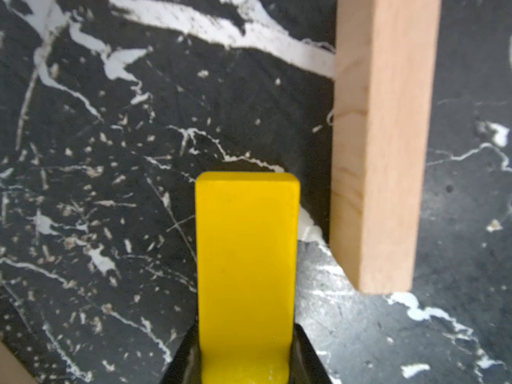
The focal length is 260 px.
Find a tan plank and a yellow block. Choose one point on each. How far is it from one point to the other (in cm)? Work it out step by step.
Tan plank: pixel (389, 3), depth ≈ 5.5 cm
Yellow block: pixel (245, 204), depth ≈ 7.0 cm
Offset across the image ≈ 5.1 cm
Depth offset = 7.0 - 5.5 = 1.5 cm
Straight-line distance = √(offset across the image² + depth offset²) = √(5.1² + 1.5²) = 5.3 cm
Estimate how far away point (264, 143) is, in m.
0.085
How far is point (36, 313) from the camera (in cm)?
9.8
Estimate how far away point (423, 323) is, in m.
0.101
